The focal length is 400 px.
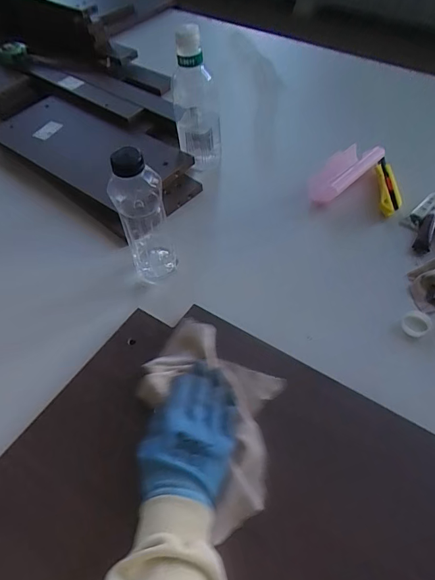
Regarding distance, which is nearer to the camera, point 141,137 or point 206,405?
point 206,405

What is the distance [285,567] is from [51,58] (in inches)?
47.92

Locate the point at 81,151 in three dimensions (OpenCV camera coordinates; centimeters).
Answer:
(-31.3, -32.0, 92.0)

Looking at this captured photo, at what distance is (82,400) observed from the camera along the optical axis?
0.518 m

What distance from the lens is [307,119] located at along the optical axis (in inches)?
40.15

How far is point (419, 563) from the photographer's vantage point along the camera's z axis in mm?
417

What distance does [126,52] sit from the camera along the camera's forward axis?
106.9cm

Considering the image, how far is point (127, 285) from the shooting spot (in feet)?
2.155

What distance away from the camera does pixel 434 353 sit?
21.48 inches

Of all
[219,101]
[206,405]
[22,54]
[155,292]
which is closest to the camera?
[206,405]

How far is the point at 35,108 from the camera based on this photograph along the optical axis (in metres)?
0.954

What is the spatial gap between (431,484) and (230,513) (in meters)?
0.230

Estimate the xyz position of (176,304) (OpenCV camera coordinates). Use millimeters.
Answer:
(-67, 24, 640)

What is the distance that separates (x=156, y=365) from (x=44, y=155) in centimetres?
66.3

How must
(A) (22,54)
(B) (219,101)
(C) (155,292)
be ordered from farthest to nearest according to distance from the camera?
(A) (22,54), (B) (219,101), (C) (155,292)

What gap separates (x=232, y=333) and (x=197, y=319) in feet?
0.176

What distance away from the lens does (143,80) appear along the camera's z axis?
3.710ft

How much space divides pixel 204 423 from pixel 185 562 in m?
0.146

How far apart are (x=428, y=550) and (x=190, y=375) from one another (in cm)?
31.9

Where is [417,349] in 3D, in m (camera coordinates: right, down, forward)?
(0.277, 0.083, 0.552)

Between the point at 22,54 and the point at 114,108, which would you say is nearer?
the point at 114,108

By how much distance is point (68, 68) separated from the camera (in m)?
1.033

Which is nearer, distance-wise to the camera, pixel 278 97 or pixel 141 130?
pixel 141 130
